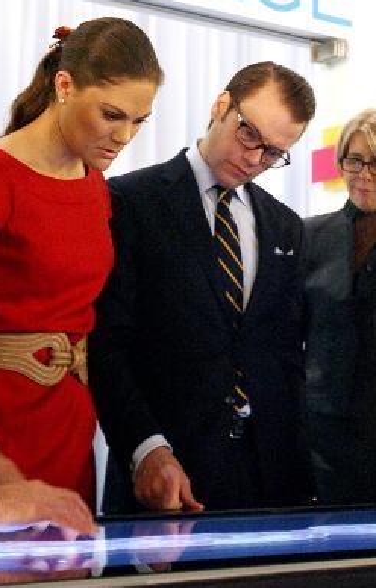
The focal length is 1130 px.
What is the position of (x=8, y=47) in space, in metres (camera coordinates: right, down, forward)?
(-0.49, -0.68, 3.07)

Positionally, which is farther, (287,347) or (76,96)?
(287,347)

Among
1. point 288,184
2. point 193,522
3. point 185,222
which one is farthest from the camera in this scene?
point 288,184

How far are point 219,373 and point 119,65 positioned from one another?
51 cm

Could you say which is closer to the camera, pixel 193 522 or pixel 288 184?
pixel 193 522

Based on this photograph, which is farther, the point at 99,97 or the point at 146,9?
the point at 146,9

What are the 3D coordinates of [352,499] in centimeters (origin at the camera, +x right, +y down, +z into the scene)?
(31, 39, 214)

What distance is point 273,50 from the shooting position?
3.57m

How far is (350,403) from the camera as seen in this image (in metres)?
2.16

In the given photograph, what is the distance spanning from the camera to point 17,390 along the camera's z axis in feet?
4.98

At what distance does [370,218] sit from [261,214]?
0.42 metres

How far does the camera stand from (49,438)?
5.13 ft

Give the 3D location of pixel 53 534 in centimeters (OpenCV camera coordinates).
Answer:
(-12, 22, 103)

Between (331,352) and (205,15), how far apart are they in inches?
53.1

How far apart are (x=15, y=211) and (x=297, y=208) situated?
2.22m

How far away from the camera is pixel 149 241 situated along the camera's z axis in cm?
178

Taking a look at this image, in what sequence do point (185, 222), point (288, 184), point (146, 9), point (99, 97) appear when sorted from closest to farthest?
1. point (99, 97)
2. point (185, 222)
3. point (146, 9)
4. point (288, 184)

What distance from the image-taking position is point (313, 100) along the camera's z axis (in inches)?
75.9

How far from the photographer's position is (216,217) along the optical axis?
1.87 meters

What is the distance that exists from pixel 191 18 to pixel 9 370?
1864mm

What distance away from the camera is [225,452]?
1.75 meters

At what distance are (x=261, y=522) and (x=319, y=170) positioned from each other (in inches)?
99.6

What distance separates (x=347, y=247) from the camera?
2.23m
